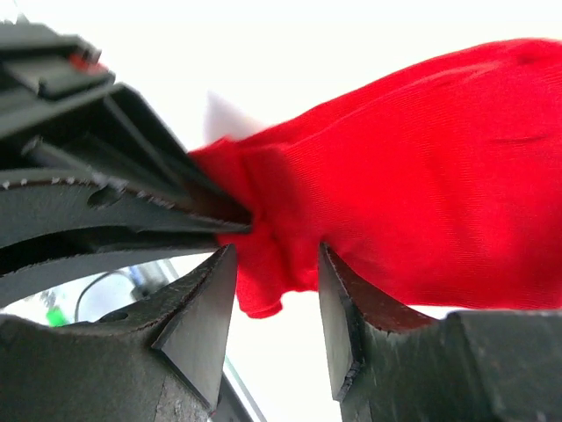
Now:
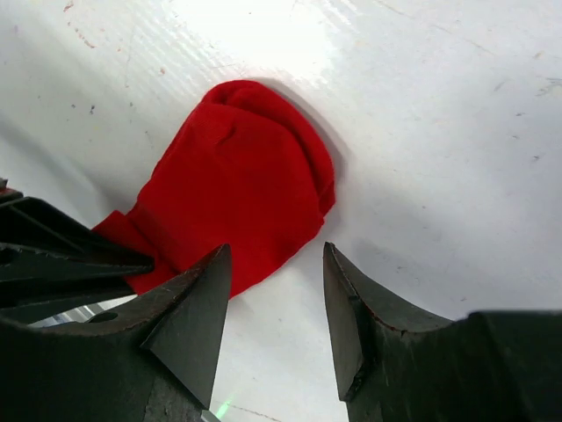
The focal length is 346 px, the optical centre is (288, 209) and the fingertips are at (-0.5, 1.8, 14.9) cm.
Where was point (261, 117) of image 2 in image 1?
out of view
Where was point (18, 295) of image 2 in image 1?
[98, 240]
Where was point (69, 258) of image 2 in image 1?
[172, 205]
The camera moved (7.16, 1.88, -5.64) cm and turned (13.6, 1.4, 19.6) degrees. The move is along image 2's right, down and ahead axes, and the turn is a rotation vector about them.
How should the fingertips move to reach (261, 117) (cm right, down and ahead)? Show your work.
Match in image 1: out of view, so can't triangulate
Depth by eye ~ 14.6 cm
Right of the camera = (x - centre x) * depth / focal length = (261 - 288) * 14.6 / 346 = -1.1 cm
Down from the camera = (y - centre y) * depth / focal length = (117 - 209) * 14.6 / 346 = -3.9 cm
From the fingertips = (right, down, depth) - fingertips = (-1.1, -3.9, 14.6) - (-0.5, 1.8, 14.9) = (-0.6, -5.7, -0.3) cm
Between the fingers? no
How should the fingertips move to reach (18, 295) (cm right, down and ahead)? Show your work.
Match in image 1: (98, 240)
Lens distortion: small
With the camera's turn undone = (98, 240) rotated by (-13.6, -1.4, -19.6) degrees = (110, 397)
Disparity in y = 397 - 295 = 102 px
Pixels from centre = 397 - 209 = 188 px
Depth = (focal length * move down - pixels from centre * move ahead) / disparity = (346 * 1.88 - 188 * (-5.64)) / 102 = (650.48 - (-1060.32)) / 102 = 1710.8 / 102 = 16.8 cm
Right of the camera ~ -13.3 cm
Down from the camera ~ 4.3 cm
From the fingertips = (right, down, depth) - fingertips = (-13.3, 4.3, 16.8) - (-0.5, 1.8, 14.9) = (-12.8, 2.5, 1.9) cm
Between the fingers? no
